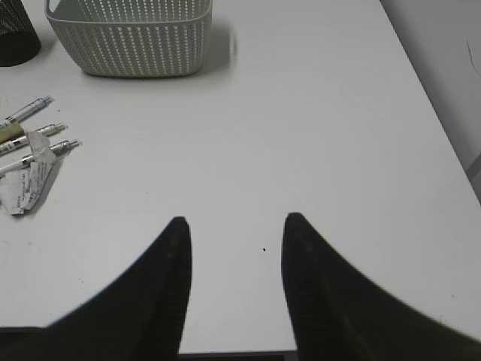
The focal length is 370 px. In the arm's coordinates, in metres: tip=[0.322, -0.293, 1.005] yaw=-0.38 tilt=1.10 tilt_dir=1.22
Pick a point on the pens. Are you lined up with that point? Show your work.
Pens: at (19, 141)
Going straight down, the gripper lands: below the picture
Error right in the picture ≈ -0.261 m
Error up in the picture ≈ 0.243 m
Picture right, in the arm's axes = (cos(yaw), sin(yaw)) = (cos(-0.38), sin(-0.38)) = (0.929, -0.371)
Picture up, in the arm's axes = (-sin(yaw), cos(yaw)) = (0.371, 0.929)
Move = error right * picture right + error up * picture up = -0.261 * (0.929, -0.371) + 0.243 * (0.371, 0.929) = (-0.152, 0.323) m
Goal = tip + move = (0.322, -0.293) + (-0.152, 0.323) = (0.170, 0.030) m
Length of the move = sqrt((-0.152)^2 + 0.323^2) = 0.357 m
Lined up (within 0.02 m)? 0.357 >= 0.02, so no
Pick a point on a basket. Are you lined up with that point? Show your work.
Basket: at (131, 38)
Going straight down, the gripper lands: below the picture
Error right in the picture ≈ -0.131 m
Error up in the picture ≈ 0.352 m
Picture right, in the arm's axes = (cos(yaw), sin(yaw)) = (cos(-0.38), sin(-0.38)) = (0.929, -0.371)
Picture up, in the arm's axes = (-sin(yaw), cos(yaw)) = (0.371, 0.929)
Move = error right * picture right + error up * picture up = -0.131 * (0.929, -0.371) + 0.352 * (0.371, 0.929) = (0.009, 0.376) m
Goal = tip + move = (0.322, -0.293) + (0.009, 0.376) = (0.331, 0.083) m
Length of the move = sqrt(0.009^2 + 0.376^2) = 0.376 m
Lined up (within 0.02 m)? 0.376 >= 0.02, so no
